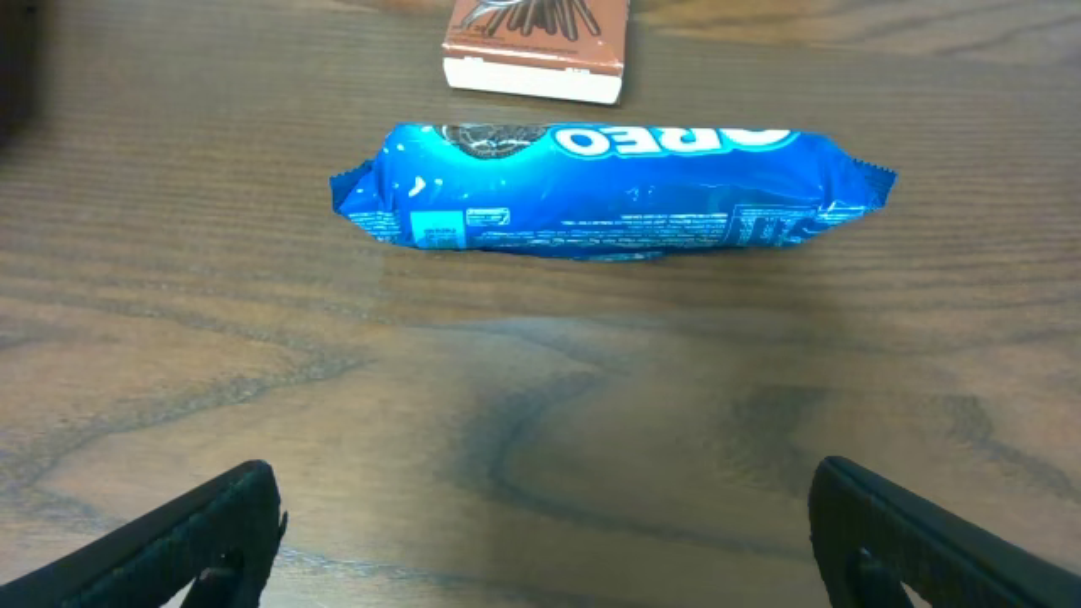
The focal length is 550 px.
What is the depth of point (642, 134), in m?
0.182
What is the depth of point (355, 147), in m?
0.225
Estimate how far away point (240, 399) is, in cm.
17.7
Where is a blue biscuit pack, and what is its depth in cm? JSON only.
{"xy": [608, 186], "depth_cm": 17.5}
